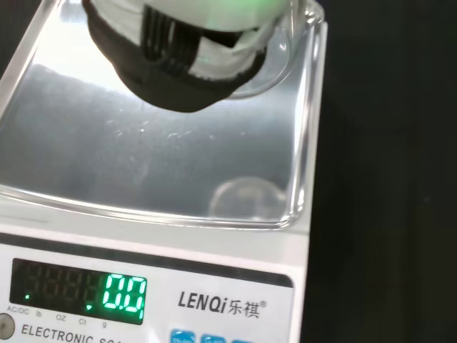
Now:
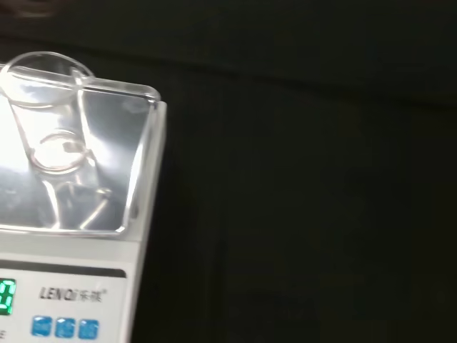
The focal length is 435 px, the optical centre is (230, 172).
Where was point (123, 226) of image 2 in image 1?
[288, 213]
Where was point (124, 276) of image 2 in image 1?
[290, 285]
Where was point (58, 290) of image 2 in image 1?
[201, 297]
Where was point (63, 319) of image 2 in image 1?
[210, 337]
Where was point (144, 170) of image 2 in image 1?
[313, 129]
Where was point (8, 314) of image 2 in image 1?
[139, 321]
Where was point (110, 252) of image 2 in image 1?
[269, 249]
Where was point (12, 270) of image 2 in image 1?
[142, 266]
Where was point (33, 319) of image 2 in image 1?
[171, 333]
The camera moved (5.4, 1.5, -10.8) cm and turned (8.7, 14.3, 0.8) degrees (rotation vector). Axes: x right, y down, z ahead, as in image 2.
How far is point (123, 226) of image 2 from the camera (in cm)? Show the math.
In image 1: (288, 213)
Lens distortion: small
With the camera's turn undone = (288, 213) rotated by (-8.7, -14.3, -0.8) degrees = (180, 281)
Disparity in x = 180 - 123 = 57 px
Pixels from centre = 180 - 230 = -50 px
Depth = (focal length · move right - pixels from centre · move ahead) / disparity = (435 · 5.4 - (-50) · (-10.8)) / 57 = (2349 - 540) / 57 = 1809 / 57 = 31.7 cm
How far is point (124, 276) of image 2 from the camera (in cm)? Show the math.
In image 1: (290, 285)
Lens distortion: small
With the camera's turn undone = (290, 285) rotated by (-8.7, -14.3, -0.8) degrees = (183, 359)
Disparity in y = 359 - 276 = 83 px
Pixels from centre = 359 - 172 = 187 px
Depth = (focal length · move down - pixels from centre · move ahead) / disparity = (435 · 1.5 - 187 · (-10.8)) / 83 = (652.5 - (-2019.6)) / 83 = 2672.1 / 83 = 32.2 cm
